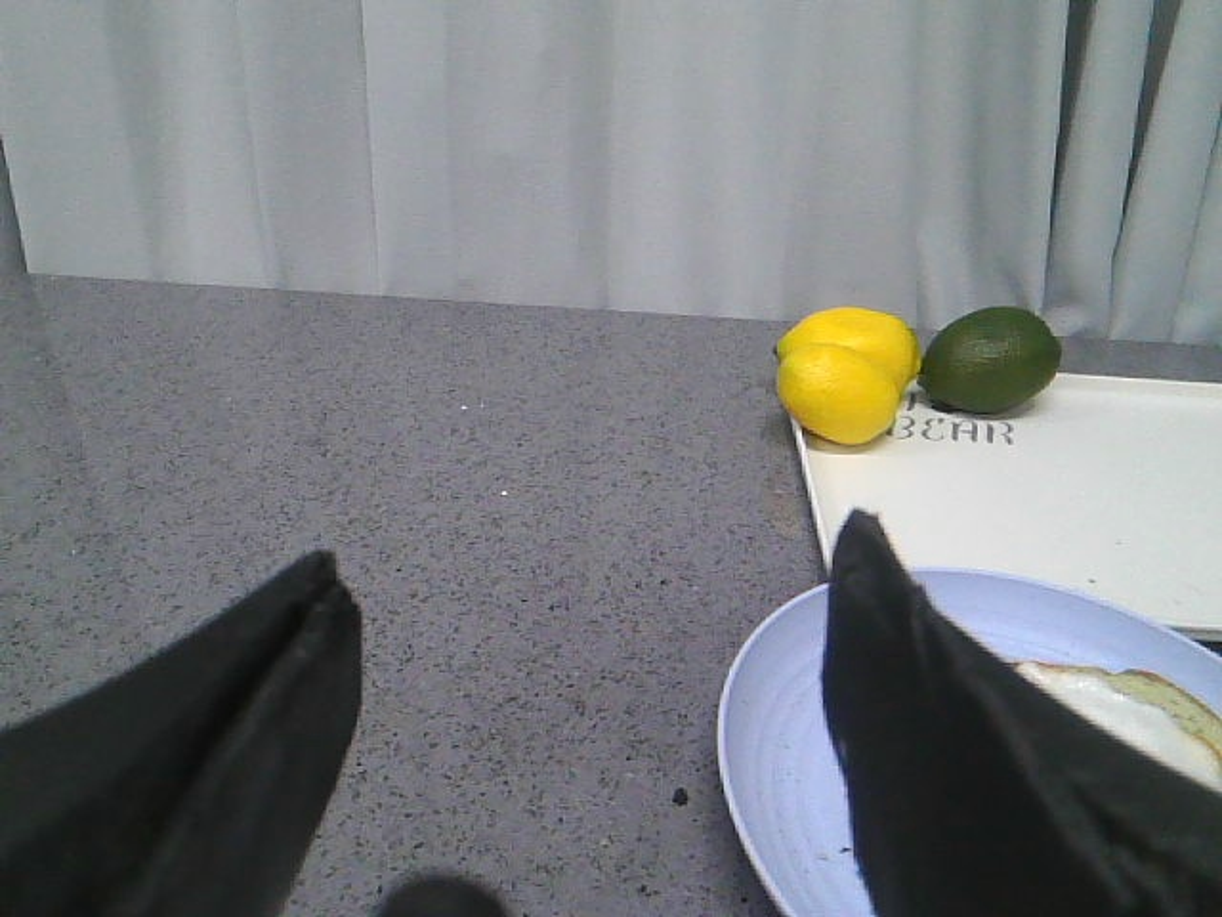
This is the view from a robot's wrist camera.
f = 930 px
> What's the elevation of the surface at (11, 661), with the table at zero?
0.0 centimetres
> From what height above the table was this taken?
28.7 centimetres
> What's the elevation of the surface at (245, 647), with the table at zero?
22.7 centimetres
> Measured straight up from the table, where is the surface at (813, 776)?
0.0 centimetres
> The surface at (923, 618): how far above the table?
22.6 centimetres
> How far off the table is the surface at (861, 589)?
22.1 centimetres
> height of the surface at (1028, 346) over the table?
5.6 centimetres
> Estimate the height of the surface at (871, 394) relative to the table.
4.5 centimetres
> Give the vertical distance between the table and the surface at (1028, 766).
22.9 centimetres
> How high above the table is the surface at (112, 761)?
23.1 centimetres
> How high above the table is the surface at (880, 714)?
21.4 centimetres
